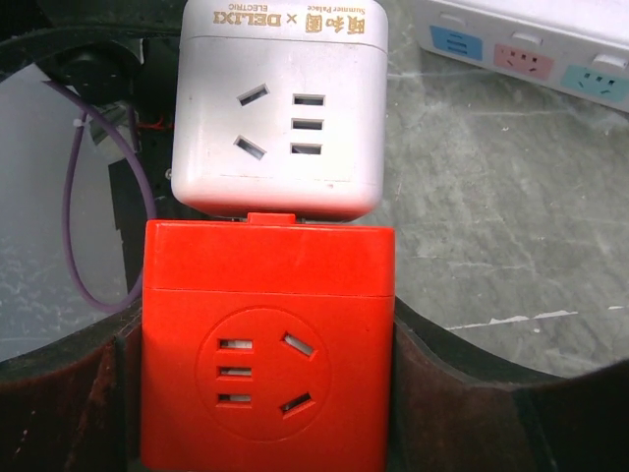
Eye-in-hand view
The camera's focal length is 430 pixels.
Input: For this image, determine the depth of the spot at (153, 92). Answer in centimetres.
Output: 33.4
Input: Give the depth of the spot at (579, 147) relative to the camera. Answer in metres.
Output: 0.279
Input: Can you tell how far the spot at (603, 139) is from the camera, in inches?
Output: 10.8
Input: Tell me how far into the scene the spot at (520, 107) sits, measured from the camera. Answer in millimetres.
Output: 292
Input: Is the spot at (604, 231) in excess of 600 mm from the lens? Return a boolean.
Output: false
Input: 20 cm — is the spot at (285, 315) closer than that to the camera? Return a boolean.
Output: true
